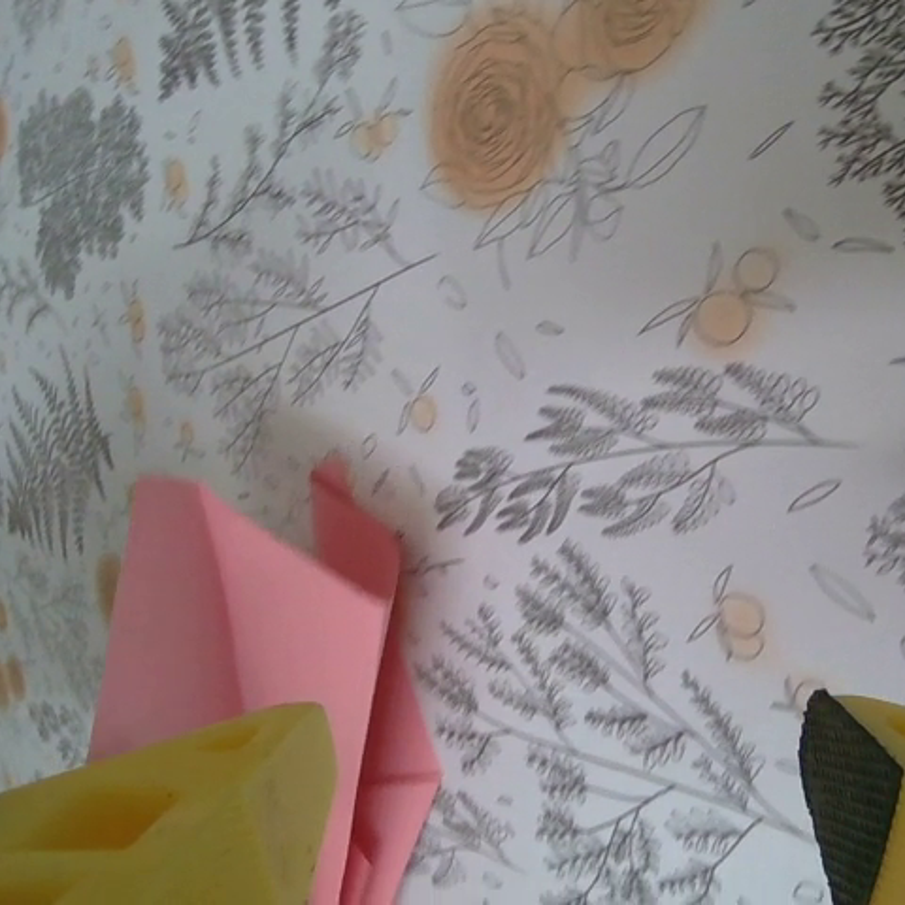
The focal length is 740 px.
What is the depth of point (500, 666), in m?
0.193
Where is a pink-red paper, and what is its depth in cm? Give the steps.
Position in the image: (232, 623)
Endpoints: (109, 646), (415, 698)
Size in the image = √((415 - 109)² + (698 - 646)²) = 310 px
Physical size ≈ 8.6 cm
Depth = focal length · physical size / size in the image = 740 · 8.6 / 310 = 20.5 cm
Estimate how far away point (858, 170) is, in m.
0.127
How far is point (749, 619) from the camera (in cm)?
14.9
